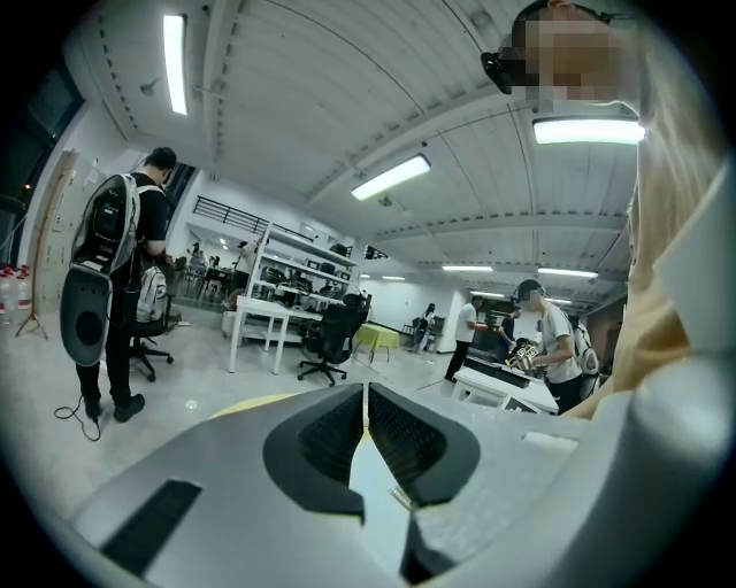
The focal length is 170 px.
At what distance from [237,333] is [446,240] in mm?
4182

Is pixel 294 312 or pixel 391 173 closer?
pixel 391 173

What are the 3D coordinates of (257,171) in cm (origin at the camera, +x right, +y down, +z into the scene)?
(-203.3, -231.4, 248.8)

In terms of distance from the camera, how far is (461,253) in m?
4.088

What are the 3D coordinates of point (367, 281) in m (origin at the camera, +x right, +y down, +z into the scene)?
(0.015, -0.525, 6.335)

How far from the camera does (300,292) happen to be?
280.4cm

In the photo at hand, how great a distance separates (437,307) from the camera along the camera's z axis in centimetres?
517.2

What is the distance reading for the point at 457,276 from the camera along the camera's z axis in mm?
5057

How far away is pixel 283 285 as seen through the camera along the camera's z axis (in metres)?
2.658

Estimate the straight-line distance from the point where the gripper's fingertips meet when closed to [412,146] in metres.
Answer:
2.383

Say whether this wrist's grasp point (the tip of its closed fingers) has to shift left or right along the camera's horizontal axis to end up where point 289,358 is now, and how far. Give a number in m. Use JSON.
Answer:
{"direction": "left", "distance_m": 1.170}

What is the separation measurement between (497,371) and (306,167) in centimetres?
345.2

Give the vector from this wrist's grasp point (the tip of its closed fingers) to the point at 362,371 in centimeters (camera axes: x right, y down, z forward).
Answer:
(-7.6, 118.2, 259.7)

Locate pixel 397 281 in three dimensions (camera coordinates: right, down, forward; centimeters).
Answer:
(102.9, -48.6, 582.3)

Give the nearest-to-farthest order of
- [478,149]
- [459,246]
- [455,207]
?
[478,149], [455,207], [459,246]

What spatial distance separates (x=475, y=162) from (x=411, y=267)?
354.2cm

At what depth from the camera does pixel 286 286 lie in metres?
2.679

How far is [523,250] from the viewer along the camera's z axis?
2.929 meters

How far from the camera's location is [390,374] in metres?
2.810

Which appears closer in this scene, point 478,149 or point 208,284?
point 478,149

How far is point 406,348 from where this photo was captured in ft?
17.474

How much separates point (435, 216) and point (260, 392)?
3669 millimetres

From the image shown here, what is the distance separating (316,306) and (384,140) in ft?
11.747

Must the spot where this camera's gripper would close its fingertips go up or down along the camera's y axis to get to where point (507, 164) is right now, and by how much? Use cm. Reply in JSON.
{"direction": "up", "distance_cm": 155.8}

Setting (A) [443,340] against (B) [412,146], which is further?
(A) [443,340]

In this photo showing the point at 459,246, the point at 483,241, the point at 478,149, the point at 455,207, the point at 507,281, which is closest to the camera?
the point at 478,149

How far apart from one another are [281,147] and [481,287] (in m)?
6.232
